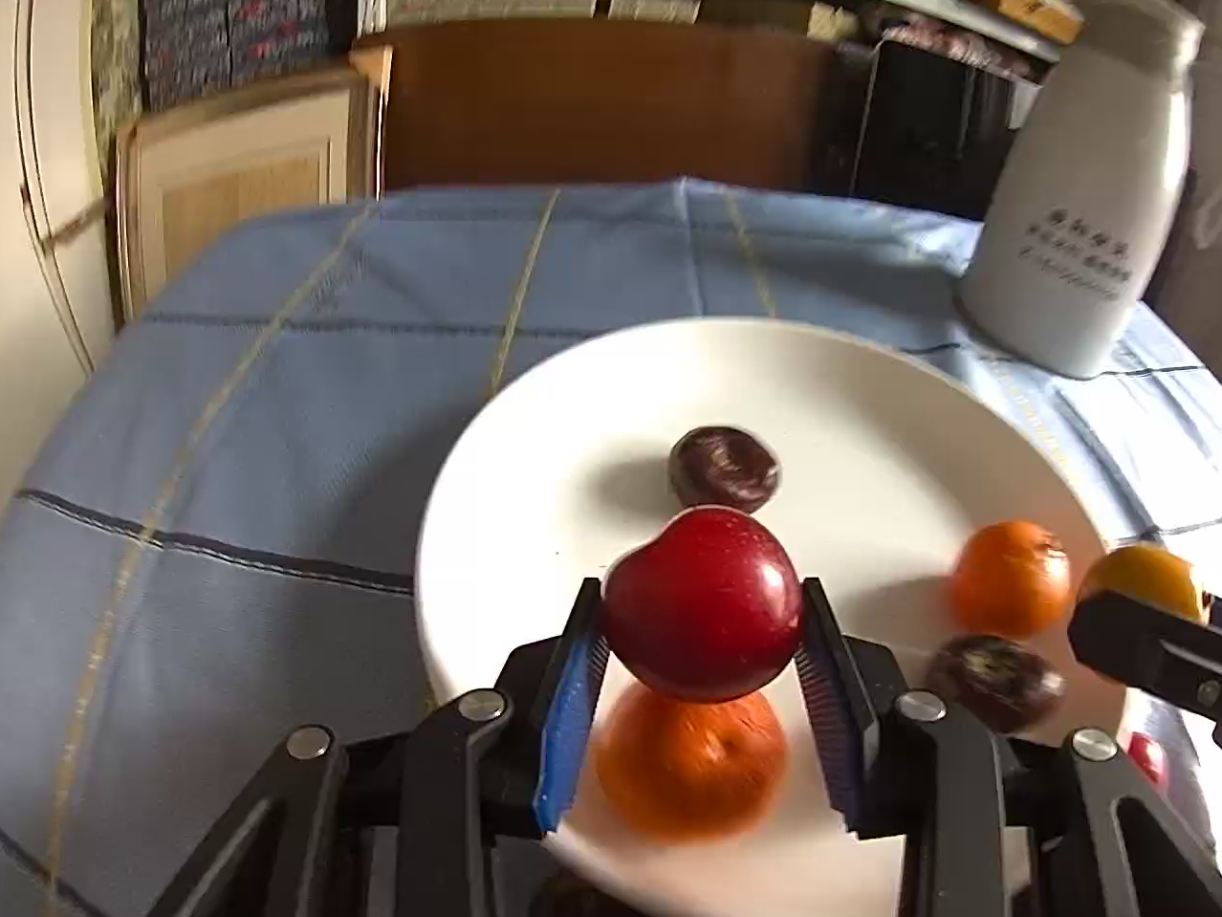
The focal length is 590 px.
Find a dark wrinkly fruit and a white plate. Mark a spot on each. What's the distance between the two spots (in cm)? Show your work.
Dark wrinkly fruit: pixel (723, 469), depth ≈ 21.6 cm
White plate: pixel (899, 415), depth ≈ 27.2 cm
Difference across the image ≈ 9.1 cm
Depth difference = 27.2 - 21.6 = 5.6 cm
Distance = sqrt(difference across the image^2 + depth difference^2) = sqrt(9.1^2 + 5.6^2) = 10.7 cm
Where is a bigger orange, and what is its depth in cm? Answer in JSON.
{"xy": [689, 762], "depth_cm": 11.7}
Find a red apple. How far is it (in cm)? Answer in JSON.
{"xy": [702, 601], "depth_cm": 9.7}
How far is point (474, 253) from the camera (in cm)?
37.1
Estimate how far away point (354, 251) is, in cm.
36.0
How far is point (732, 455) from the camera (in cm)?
22.1
